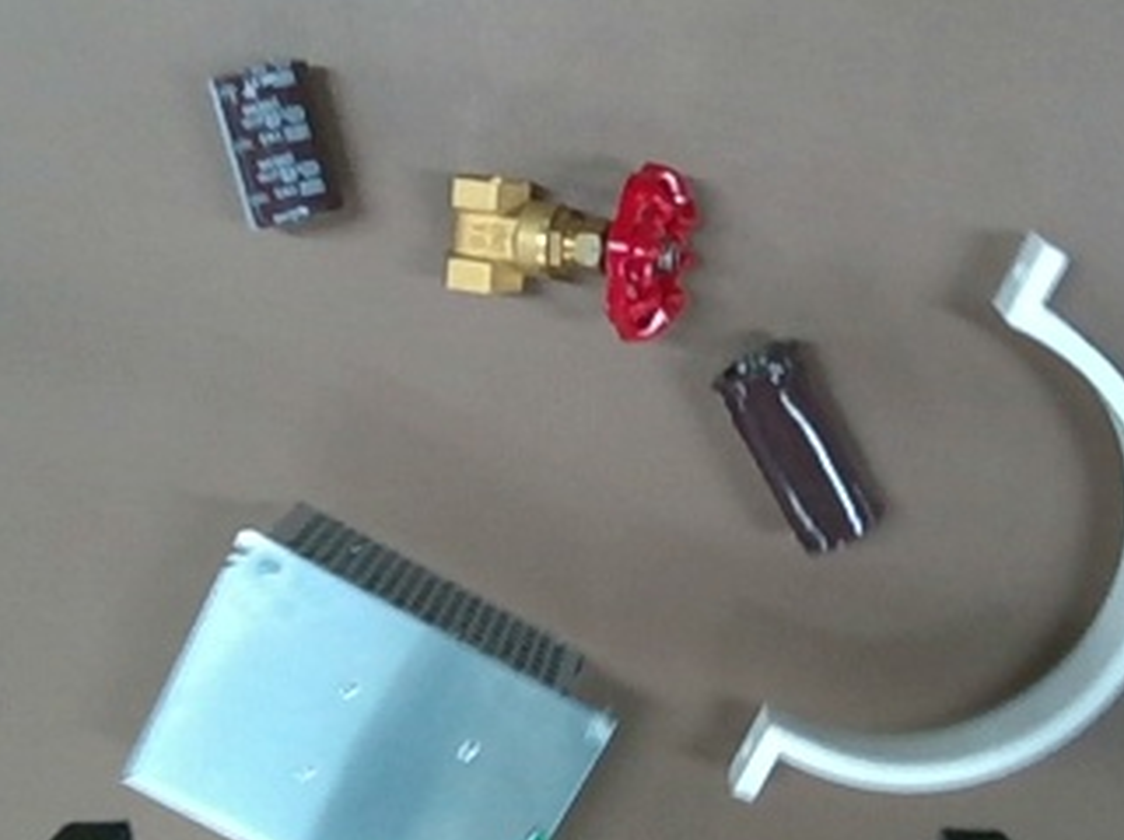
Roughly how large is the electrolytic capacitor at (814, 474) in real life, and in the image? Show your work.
Real span ≈ 6.8 cm
Endpoints: (751, 347), (850, 545)
Span in the image = √((850 − 751)² + (545 − 347)²) = 221 px
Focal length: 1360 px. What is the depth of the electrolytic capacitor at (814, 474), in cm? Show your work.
Depth = focal length × real span ÷ span in the image = 1360 × 6.8 ÷ 221 = 41.8 cm
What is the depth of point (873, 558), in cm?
44.1
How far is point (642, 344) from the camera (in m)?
0.431
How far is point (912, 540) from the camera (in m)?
0.439
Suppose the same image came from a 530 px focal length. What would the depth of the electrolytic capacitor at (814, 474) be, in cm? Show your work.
Depth = focal length × real span ÷ span in the image = 530 × 6.8 ÷ 221 = 16.3 cm
